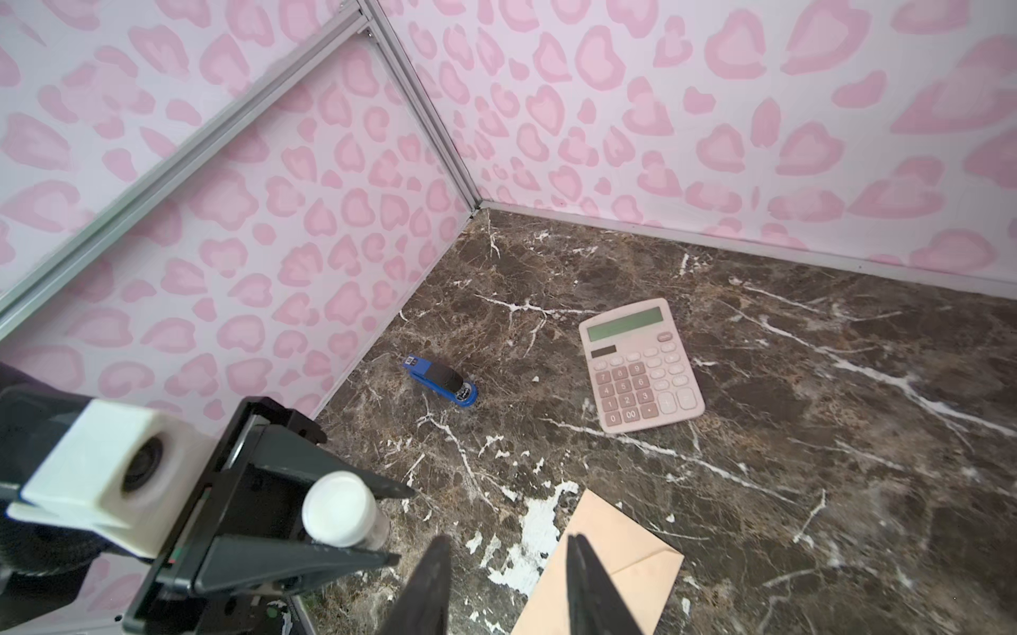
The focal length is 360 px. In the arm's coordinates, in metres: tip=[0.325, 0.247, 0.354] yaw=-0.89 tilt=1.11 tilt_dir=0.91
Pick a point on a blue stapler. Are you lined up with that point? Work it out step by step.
Blue stapler: at (440, 379)
Going straight down, the gripper lands at: (646, 558)
Offset right in the image: about -0.241 m
Offset up in the image: about 0.213 m
Image right, in the arm's axes = (cos(yaw), sin(yaw)) = (cos(-0.89), sin(-0.89)) = (0.629, -0.777)
Image up, in the arm's axes = (-sin(yaw), cos(yaw)) = (0.777, 0.629)
Move = offset right * image right + offset up * image up = -0.241 * (0.629, -0.777) + 0.213 * (0.777, 0.629) = (0.014, 0.321) m
New position = tip + move = (0.325, 0.247) + (0.014, 0.321) = (0.339, 0.568) m
Length of the move = sqrt(0.014^2 + 0.321^2) = 0.321 m
Lined up (within 0.02 m)? 0.321 >= 0.02, so no
